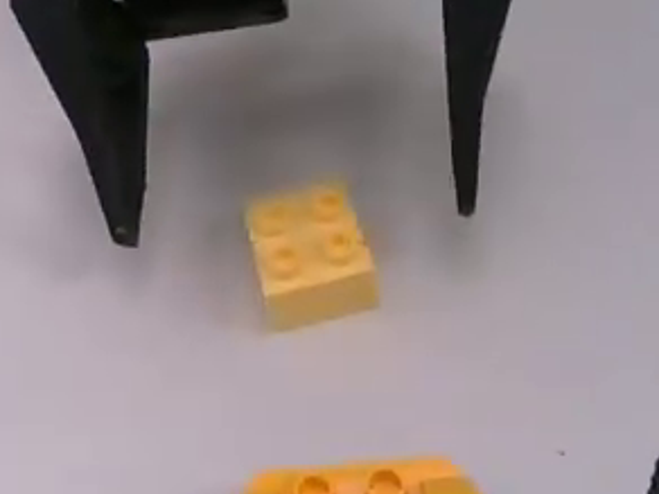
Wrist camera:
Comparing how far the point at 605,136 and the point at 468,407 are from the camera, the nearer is the point at 468,407.
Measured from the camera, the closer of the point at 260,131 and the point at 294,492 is the point at 294,492.
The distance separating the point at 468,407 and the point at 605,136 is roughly 10.9 cm.
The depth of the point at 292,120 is 31.4 cm.
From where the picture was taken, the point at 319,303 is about 25.6 cm away.
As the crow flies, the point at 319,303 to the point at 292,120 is 8.5 cm.
